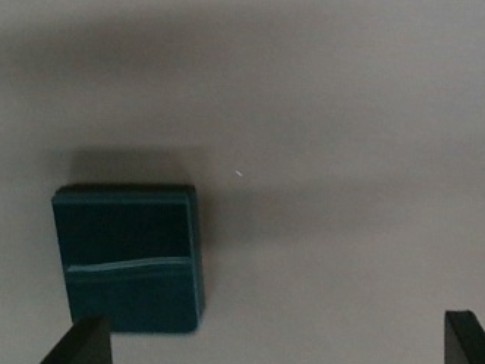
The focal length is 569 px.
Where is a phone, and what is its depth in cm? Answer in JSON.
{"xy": [129, 259], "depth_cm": 29.2}
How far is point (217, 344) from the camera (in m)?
0.325
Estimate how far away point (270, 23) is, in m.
0.272
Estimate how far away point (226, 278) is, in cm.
31.3
